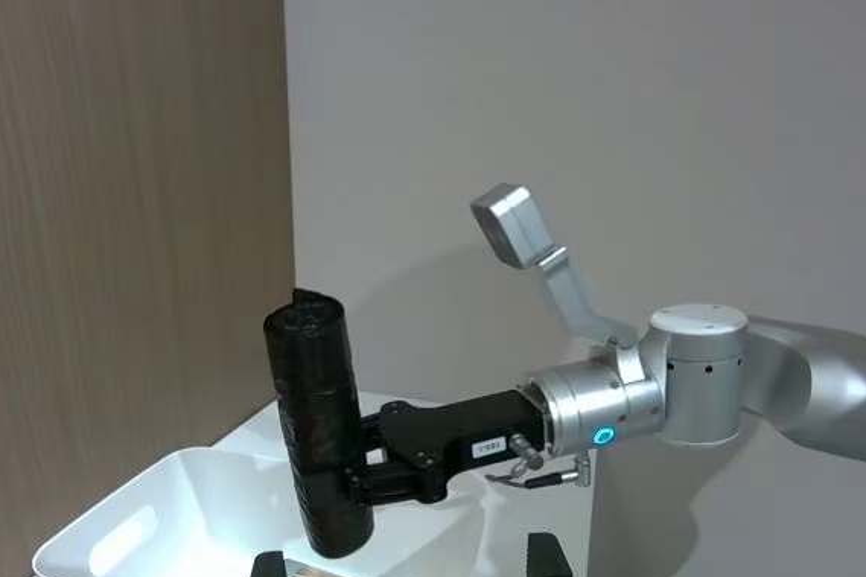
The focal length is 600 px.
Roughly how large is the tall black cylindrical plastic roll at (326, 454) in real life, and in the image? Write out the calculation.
Real span: about 16.1 cm
Edge pixels: (299, 290), (343, 554)
Span in the image = sqrt((343 - 299)^2 + (554 - 290)^2) = 268 px
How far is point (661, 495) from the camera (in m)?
0.853
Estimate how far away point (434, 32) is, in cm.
77.7
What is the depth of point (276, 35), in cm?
82.9
